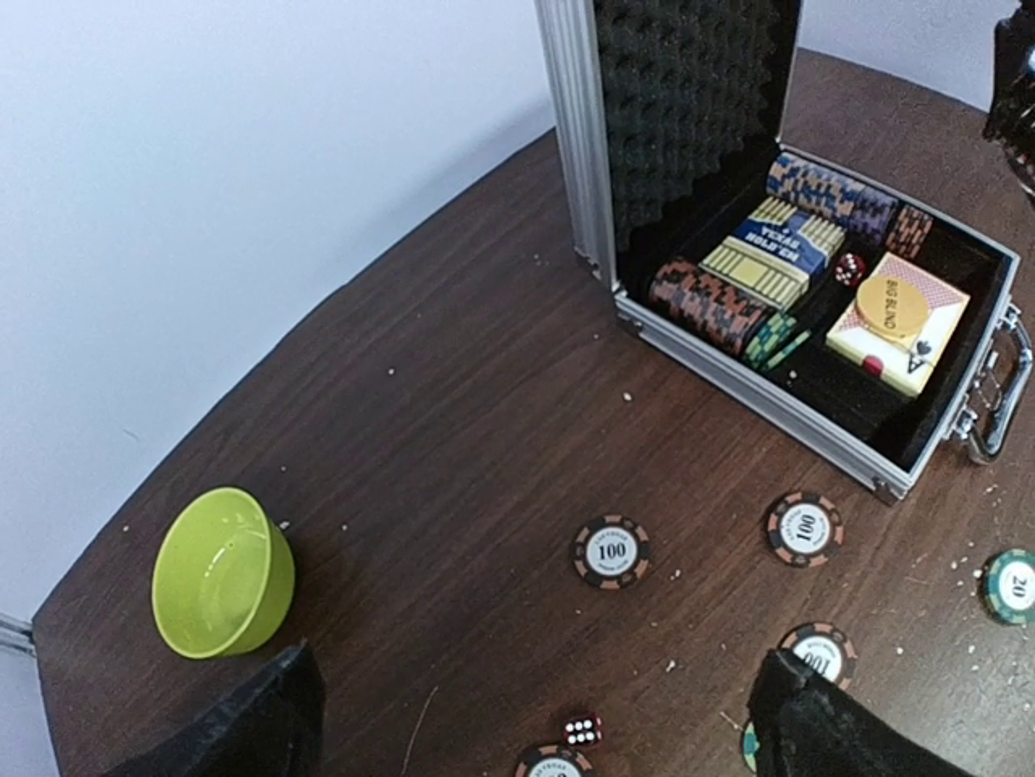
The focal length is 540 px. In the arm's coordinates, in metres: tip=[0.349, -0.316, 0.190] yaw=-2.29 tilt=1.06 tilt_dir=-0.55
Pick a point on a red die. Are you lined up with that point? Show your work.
Red die: at (584, 732)
Going straight down, the gripper lands at: (639, 718)
Offset right in the picture ≈ -0.025 m
Offset up in the picture ≈ -0.006 m
Picture right, in the arm's axes = (cos(yaw), sin(yaw)) = (cos(-2.29), sin(-2.29)) = (-0.659, -0.752)
Picture up, in the arm's axes = (-sin(yaw), cos(yaw)) = (0.752, -0.659)
Move = offset right × picture right + offset up × picture up = -0.025 × (-0.659, -0.752) + (-0.006) × (0.752, -0.659) = (0.012, 0.023) m
New position = tip + move = (0.349, -0.316) + (0.012, 0.023) = (0.361, -0.293) m
Distance to move = √(0.012² + 0.023²) = 0.026 m
Lined up (within 0.02 m)? 0.026 ≥ 0.02, so no
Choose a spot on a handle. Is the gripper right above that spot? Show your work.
Handle: at (982, 445)
Going straight down, the gripper lands at: (639, 718)
Offset right in the picture ≈ 0.205 m
Offset up in the picture ≈ 0.104 m
Picture right, in the arm's axes = (cos(yaw), sin(yaw)) = (cos(-2.29), sin(-2.29)) = (-0.659, -0.752)
Picture up, in the arm's axes = (-sin(yaw), cos(yaw)) = (0.752, -0.659)
Move = offset right × picture right + offset up × picture up = 0.205 × (-0.659, -0.752) + 0.104 × (0.752, -0.659) = (-0.057, -0.223) m
New position = tip + move = (0.349, -0.316) + (-0.057, -0.223) = (0.292, -0.539) m
Distance to move = √((-0.057)² + (-0.223)²) = 0.230 m
Lined up (within 0.02 m)? 0.230 ≥ 0.02, so no
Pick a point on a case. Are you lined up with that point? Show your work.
Case: at (670, 88)
Going straight down, the gripper lands at: (639, 718)
Offset right in the picture ≈ 0.067 m
Offset up in the picture ≈ 0.280 m
Picture right, in the arm's axes = (cos(yaw), sin(yaw)) = (cos(-2.29), sin(-2.29)) = (-0.659, -0.752)
Picture up, in the arm's axes = (-sin(yaw), cos(yaw)) = (0.752, -0.659)
Move = offset right × picture right + offset up × picture up = 0.067 × (-0.659, -0.752) + 0.280 × (0.752, -0.659) = (0.166, -0.235) m
New position = tip + move = (0.349, -0.316) + (0.166, -0.235) = (0.515, -0.551) m
Distance to move = √(0.166² + (-0.235)²) = 0.288 m
Lined up (within 0.02 m)? 0.288 ≥ 0.02, so no
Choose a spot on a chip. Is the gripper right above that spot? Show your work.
Chip: at (612, 543)
Going straight down, the gripper lands at: (639, 718)
Offset right in the picture ≈ -0.009 m
Offset up in the picture ≈ 0.092 m
Picture right, in the arm's axes = (cos(yaw), sin(yaw)) = (cos(-2.29), sin(-2.29)) = (-0.659, -0.752)
Picture up, in the arm's axes = (-sin(yaw), cos(yaw)) = (0.752, -0.659)
Move = offset right × picture right + offset up × picture up = -0.009 × (-0.659, -0.752) + 0.092 × (0.752, -0.659) = (0.075, -0.054) m
New position = tip + move = (0.349, -0.316) + (0.075, -0.054) = (0.424, -0.370) m
Distance to move = √(0.075² + (-0.054)²) = 0.092 m
Lined up (within 0.02 m)? 0.092 ≥ 0.02, so no
